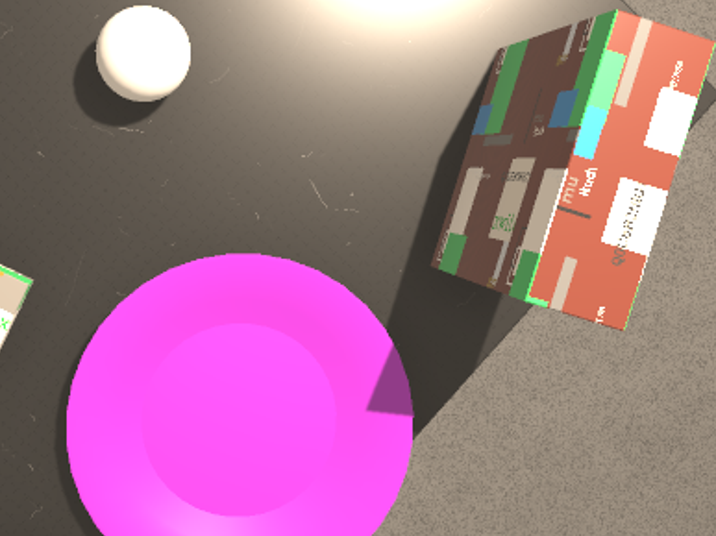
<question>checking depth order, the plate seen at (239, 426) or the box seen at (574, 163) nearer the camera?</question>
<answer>the box</answer>
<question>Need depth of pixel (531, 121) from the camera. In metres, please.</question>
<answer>~0.644 metres</answer>
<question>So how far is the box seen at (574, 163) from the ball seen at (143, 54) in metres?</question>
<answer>~0.283 metres</answer>
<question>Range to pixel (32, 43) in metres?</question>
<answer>~0.684 metres</answer>
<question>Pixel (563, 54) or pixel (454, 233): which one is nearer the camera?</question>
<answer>pixel (563, 54)</answer>
